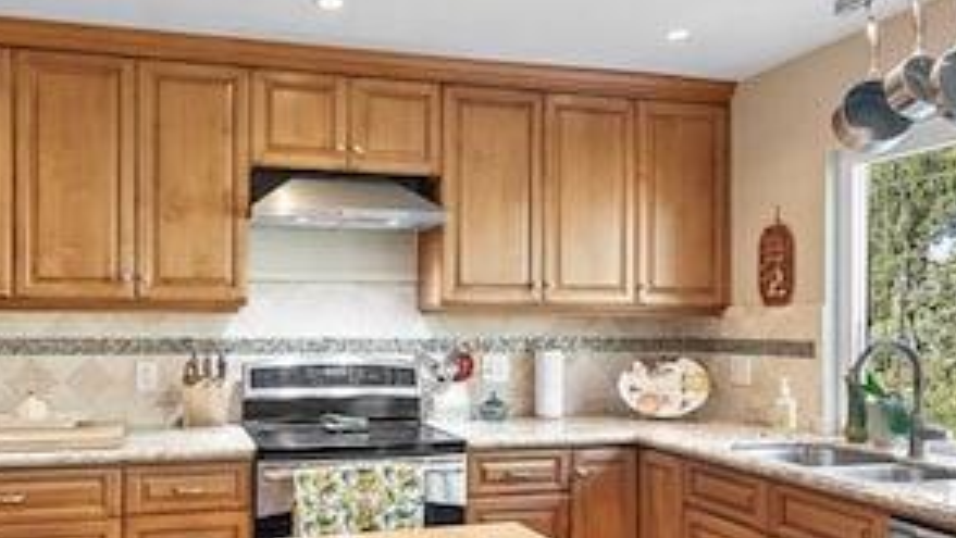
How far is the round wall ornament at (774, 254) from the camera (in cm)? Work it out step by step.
Edges: (776, 212), (776, 308)
Physical size ~ 38.9 cm
Size in pixels = 308 - 212 = 96 px
Focal length ~ 910 px
Depth = focal length * physical size / size in pixels = 910 * 38.9 / 96 = 368.7 cm
